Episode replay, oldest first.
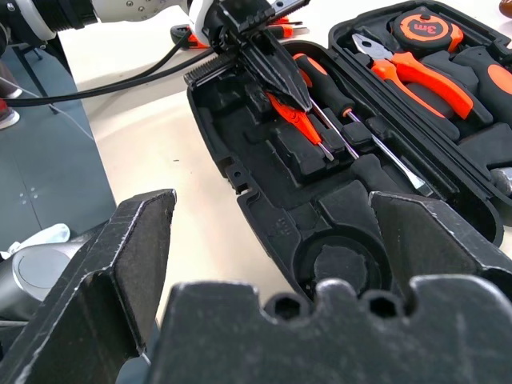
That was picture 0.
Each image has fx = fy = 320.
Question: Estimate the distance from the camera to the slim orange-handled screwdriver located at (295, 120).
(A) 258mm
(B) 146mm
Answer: (A) 258mm

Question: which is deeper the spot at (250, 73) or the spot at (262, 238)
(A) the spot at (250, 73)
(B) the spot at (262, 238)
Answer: (A) the spot at (250, 73)

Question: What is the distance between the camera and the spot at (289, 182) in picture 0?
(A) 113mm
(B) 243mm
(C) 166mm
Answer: (B) 243mm

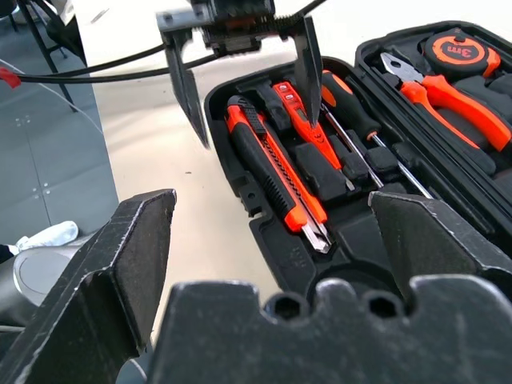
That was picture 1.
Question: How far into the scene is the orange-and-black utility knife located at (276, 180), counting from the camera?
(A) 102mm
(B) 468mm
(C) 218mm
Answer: (C) 218mm

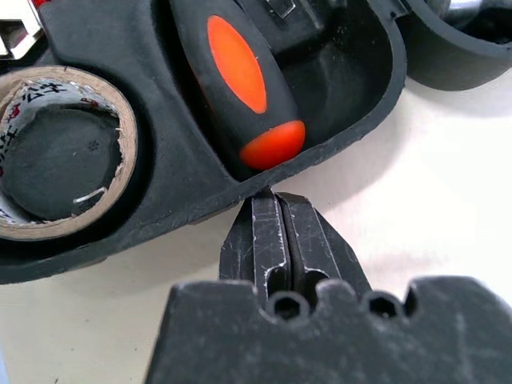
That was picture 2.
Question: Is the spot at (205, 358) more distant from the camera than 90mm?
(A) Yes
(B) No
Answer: (B) No

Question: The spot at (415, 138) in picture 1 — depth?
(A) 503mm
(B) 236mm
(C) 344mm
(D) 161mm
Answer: (B) 236mm

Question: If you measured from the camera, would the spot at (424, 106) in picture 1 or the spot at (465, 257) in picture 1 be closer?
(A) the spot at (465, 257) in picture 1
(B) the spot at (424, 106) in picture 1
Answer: (A) the spot at (465, 257) in picture 1

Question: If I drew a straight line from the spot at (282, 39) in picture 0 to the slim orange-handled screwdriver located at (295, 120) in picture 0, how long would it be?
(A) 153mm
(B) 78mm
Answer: (A) 153mm

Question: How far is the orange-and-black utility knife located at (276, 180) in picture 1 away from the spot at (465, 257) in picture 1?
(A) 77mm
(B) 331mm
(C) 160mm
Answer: (C) 160mm

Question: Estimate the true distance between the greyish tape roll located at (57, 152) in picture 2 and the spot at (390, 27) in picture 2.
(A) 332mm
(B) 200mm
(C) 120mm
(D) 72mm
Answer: (C) 120mm

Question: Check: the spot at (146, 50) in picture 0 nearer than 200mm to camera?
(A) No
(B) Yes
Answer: (A) No

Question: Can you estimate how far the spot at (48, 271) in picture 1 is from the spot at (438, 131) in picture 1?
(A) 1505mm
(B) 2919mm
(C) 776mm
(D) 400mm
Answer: (D) 400mm

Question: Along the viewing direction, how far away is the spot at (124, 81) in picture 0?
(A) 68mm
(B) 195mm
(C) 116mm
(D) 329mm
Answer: (D) 329mm

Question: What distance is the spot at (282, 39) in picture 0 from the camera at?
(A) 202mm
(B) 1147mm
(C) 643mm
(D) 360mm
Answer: (D) 360mm

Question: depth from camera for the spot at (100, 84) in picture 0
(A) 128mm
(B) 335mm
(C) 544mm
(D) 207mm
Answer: (B) 335mm

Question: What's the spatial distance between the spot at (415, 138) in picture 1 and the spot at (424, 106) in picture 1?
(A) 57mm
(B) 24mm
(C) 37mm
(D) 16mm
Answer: (C) 37mm

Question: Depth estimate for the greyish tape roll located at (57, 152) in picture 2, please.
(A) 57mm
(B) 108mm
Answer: (B) 108mm

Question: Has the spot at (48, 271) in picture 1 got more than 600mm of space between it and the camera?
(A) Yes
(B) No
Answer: (B) No

